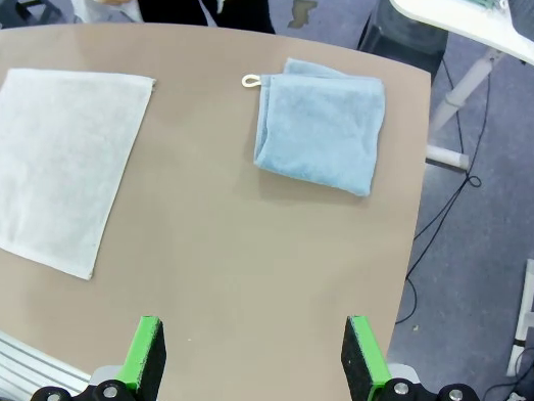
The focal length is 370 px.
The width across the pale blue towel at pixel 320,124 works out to 18 cm.
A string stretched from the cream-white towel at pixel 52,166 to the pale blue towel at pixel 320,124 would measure 44 cm.
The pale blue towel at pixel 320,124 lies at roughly 50 cm from the camera.
